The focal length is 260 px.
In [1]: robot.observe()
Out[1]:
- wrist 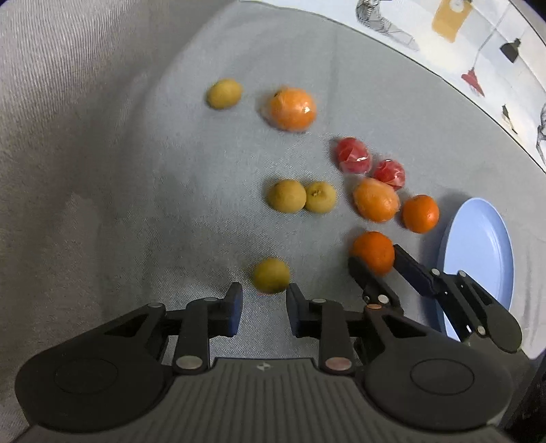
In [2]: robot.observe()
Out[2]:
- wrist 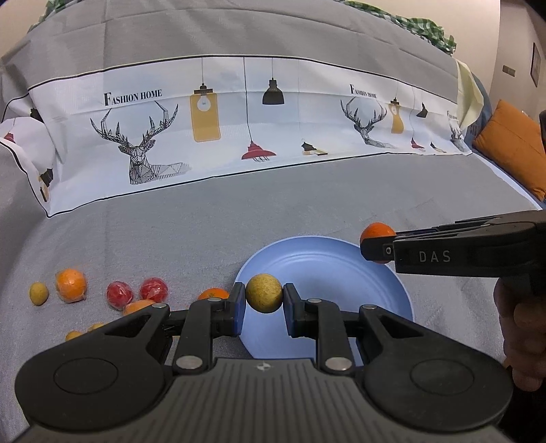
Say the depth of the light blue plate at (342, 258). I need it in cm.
Maybe 31.7 cm.
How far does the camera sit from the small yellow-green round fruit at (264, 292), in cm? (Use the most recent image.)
That's 14.2 cm.
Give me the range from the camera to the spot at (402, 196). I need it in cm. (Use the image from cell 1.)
That's 23.1 cm.
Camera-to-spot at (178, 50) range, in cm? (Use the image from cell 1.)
The depth is 17.6 cm.
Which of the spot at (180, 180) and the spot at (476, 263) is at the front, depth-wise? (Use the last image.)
The spot at (476, 263) sits closer.
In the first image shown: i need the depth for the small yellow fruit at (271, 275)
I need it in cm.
Its depth is about 17.3 cm.
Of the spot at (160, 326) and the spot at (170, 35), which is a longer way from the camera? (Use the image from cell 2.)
The spot at (170, 35) is the farther one.
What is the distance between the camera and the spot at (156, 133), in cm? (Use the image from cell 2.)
47.8 cm or so.
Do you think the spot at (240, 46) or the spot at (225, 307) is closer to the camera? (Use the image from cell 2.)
The spot at (225, 307), I think.
